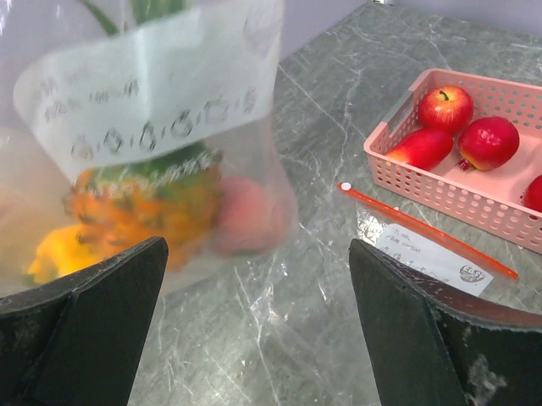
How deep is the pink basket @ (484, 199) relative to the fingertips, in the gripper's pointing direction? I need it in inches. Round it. That'd be 7 inches.
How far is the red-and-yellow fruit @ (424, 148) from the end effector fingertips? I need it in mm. Approximately 418 millimetres.
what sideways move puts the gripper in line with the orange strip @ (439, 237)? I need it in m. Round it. Best guess: 0.23 metres right.
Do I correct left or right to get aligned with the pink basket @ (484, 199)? Right for the pink basket @ (484, 199).
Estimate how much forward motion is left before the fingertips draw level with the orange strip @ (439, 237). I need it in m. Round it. The orange strip @ (439, 237): 0.18 metres.
